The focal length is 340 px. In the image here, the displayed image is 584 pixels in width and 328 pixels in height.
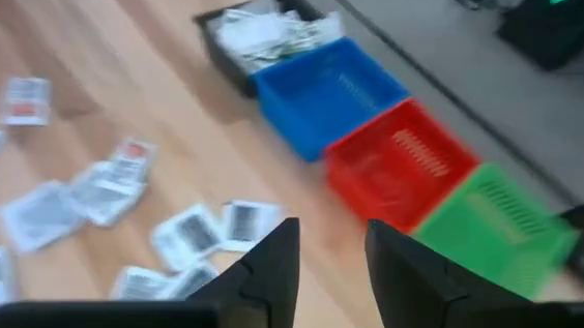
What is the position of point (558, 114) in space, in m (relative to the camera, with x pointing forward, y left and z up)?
(2.085, -1.706, 0.318)

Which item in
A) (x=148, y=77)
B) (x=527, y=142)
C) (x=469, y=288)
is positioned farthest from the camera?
(x=527, y=142)

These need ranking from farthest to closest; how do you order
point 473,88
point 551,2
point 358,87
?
1. point 551,2
2. point 473,88
3. point 358,87

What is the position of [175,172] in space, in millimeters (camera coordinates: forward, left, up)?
(345, 118, -9)

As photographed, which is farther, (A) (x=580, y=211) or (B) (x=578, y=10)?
(B) (x=578, y=10)

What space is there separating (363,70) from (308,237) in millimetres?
227

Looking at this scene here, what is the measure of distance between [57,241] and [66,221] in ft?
0.058

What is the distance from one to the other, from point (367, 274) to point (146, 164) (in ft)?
0.813

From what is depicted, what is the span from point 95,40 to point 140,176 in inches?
7.98

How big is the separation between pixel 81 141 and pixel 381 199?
0.321 meters

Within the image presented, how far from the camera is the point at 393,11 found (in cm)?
229.9

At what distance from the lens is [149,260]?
293 mm

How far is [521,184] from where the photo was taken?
5.452 ft

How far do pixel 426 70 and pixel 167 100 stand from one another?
6.356 ft

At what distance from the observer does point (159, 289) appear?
0.918 ft

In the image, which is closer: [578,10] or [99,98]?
[99,98]

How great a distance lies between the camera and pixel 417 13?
2.353 meters

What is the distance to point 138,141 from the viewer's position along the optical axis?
0.355 meters

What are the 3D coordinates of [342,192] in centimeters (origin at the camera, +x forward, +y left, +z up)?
(35.2, -5.3, -3.1)

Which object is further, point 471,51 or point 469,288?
point 471,51

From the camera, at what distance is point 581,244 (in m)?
0.368

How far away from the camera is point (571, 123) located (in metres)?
2.058

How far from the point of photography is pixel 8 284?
10.11 inches
